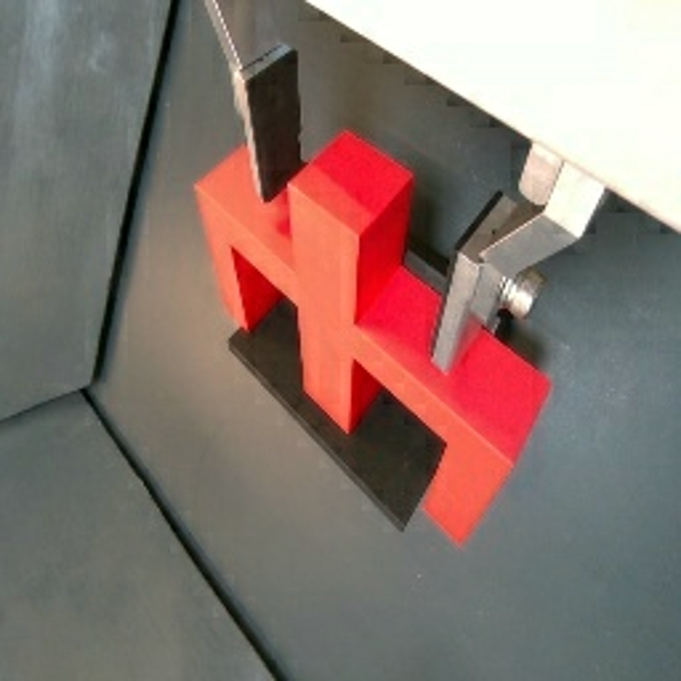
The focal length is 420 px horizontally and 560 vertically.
Of the two, point [216, 434] and point [336, 405], the one nearest the camera is point [336, 405].
distance from point [19, 309] to point [336, 405] is roughly 281 mm
The distance from the camera to point [27, 607] is 299 mm.
